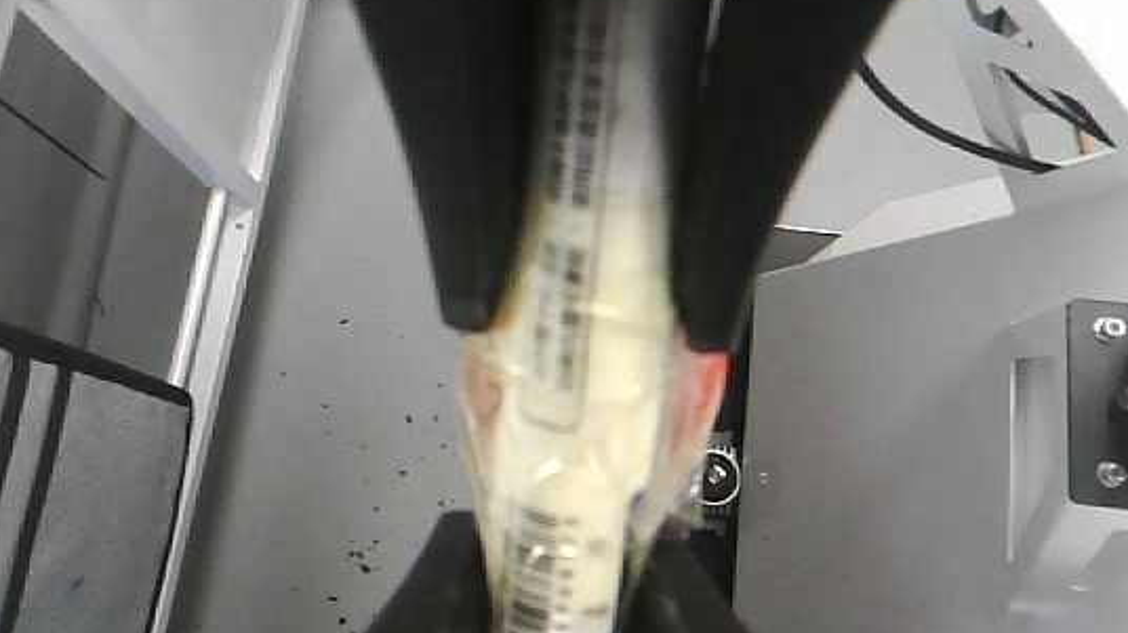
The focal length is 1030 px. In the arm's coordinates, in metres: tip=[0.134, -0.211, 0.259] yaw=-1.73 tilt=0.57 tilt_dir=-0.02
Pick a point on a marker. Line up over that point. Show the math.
Marker: at (567, 444)
Where the gripper would land: (553, 591)
Error right in the picture ≈ 0.002 m
Error up in the picture ≈ 0.014 m
Picture right, in the arm's axes = (cos(yaw), sin(yaw)) = (cos(-1.73), sin(-1.73)) = (-0.159, -0.987)
Picture up, in the arm's axes = (-sin(yaw), cos(yaw)) = (0.987, -0.159)
Move = error right × picture right + error up × picture up = 0.002 × (-0.159, -0.987) + 0.014 × (0.987, -0.159) = (0.013, -0.004) m
Target = tip + move = (0.134, -0.211) + (0.013, -0.004) = (0.147, -0.215) m
Length of the move = √(0.013² + (-0.004)²) = 0.014 m
Lined up to begin with (within 0.02 m)? 0.014 < 0.02, so yes
